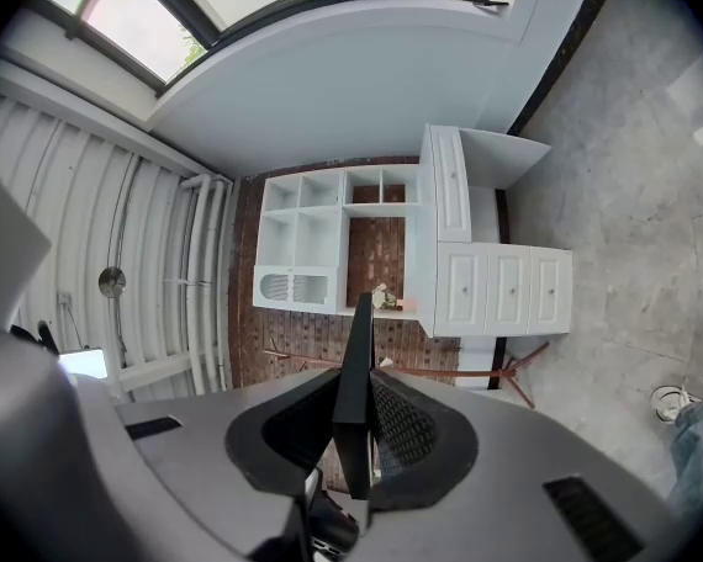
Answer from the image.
Q1. depth of the spot at pixel (485,316)
A rough figure will do.
A1. 0.7m, roughly.

Q2. What's the camera's distance to the spot at pixel (343,223)? A rough figure will do.
A2. I'd say 1.3m.

Q3. Find the distance between the spot at pixel (353,190) and the camera. A rough figure will do.
A3. I'd estimate 1.4m.

Q4. Checking: how far is the spot at pixel (209,247) from my camera right now? A rough figure will do.
A4. Depth: 1.5m.

Q5. Distance, the spot at pixel (353,190) to the spot at pixel (421,236)? A rough figure will do.
A5. Around 0.7m.

